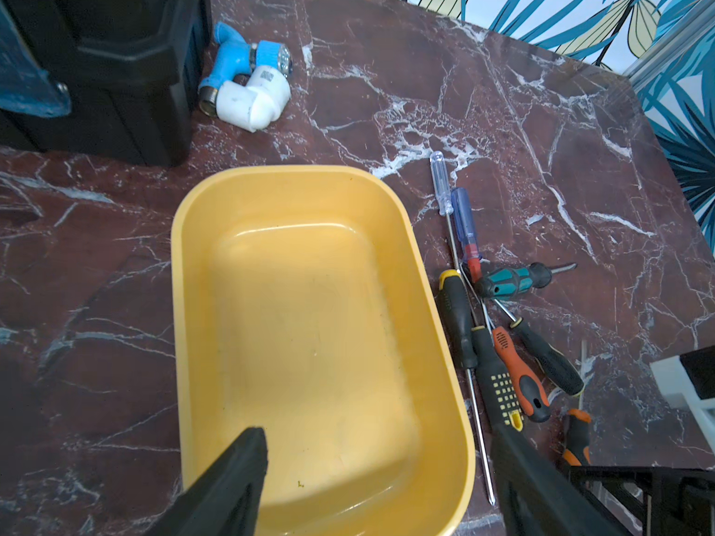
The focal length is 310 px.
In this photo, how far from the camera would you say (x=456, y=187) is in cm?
36.4

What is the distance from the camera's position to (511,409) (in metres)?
0.256

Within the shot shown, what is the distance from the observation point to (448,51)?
0.454m

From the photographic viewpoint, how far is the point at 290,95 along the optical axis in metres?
0.344

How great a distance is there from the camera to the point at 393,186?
340 mm

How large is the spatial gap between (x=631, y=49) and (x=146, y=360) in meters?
0.912

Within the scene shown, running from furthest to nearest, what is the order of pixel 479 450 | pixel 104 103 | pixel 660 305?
pixel 660 305, pixel 479 450, pixel 104 103

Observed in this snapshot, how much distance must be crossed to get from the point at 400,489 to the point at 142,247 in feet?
0.863

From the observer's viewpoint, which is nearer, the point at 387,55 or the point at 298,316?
the point at 298,316

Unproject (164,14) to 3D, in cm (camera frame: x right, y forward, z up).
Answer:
(-11.5, 19.2, 14.3)

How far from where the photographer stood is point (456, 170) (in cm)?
37.4

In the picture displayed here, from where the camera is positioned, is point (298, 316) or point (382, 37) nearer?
point (298, 316)

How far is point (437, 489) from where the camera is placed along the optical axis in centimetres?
21.2

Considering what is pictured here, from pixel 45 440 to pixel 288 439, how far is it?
0.143 metres

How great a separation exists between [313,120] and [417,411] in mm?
291

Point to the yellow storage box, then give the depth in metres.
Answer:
(183, 323), 0.183 metres

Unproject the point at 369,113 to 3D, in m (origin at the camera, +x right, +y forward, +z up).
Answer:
(0.016, 0.367, 0.173)

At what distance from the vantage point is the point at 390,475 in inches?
9.34
